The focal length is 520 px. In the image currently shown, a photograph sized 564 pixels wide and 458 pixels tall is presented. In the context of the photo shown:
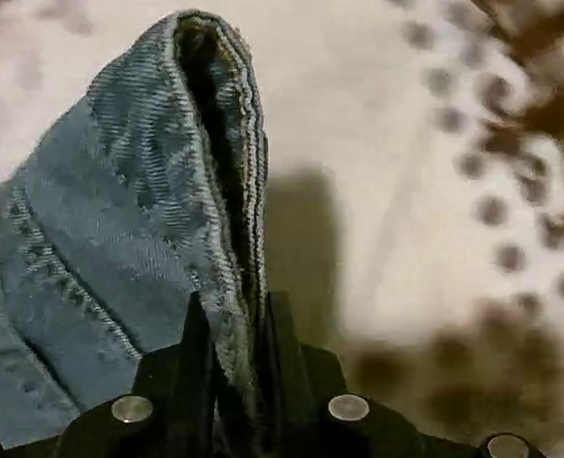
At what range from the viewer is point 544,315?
205 mm

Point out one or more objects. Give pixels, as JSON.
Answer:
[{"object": "pants", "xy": [156, 172]}]

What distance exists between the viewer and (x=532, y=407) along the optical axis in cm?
20.9

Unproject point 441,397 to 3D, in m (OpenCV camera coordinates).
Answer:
(0.074, 0.078, 0.224)

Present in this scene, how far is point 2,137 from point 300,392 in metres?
0.289

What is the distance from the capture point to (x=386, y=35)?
0.715 ft

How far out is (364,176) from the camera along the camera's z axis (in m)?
0.229

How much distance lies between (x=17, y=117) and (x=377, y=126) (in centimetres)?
21.9

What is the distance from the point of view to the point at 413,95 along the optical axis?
0.217 m

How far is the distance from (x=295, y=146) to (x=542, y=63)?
11.9 centimetres

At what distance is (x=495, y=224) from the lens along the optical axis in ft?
0.690

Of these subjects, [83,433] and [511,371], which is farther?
[511,371]

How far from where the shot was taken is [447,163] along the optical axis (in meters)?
0.216

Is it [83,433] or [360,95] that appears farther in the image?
[360,95]

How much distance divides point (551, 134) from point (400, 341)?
0.112 m

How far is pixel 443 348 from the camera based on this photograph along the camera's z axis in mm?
222

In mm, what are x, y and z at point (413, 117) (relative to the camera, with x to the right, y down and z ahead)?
(58, -48, 219)
